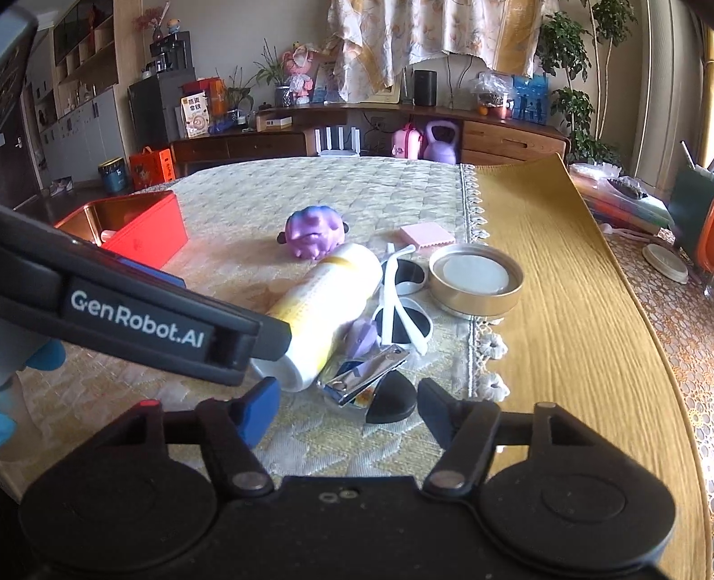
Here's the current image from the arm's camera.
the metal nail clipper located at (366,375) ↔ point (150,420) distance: 120 mm
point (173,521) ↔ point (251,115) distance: 2292 mm
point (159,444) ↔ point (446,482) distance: 61 mm
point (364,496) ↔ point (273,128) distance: 2059 mm
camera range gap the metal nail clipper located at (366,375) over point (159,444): 114 mm
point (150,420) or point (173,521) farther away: point (150,420)
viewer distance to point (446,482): 54 mm
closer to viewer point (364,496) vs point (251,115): point (364,496)
